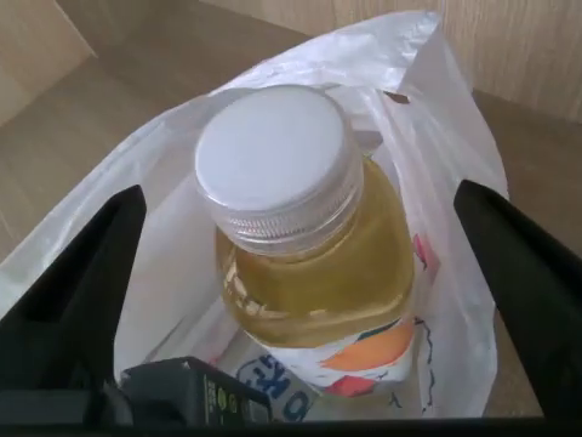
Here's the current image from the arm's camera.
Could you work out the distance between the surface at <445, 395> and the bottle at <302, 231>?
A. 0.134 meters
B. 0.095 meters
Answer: A
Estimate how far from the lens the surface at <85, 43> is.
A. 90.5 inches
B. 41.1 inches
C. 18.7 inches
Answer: C
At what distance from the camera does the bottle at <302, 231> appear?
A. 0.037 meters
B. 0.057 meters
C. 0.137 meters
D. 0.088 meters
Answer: D
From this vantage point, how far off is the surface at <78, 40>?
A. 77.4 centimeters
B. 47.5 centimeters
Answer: B
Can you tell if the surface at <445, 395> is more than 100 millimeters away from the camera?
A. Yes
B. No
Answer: A
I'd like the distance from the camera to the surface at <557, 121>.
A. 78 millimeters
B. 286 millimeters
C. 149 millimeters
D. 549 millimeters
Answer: B
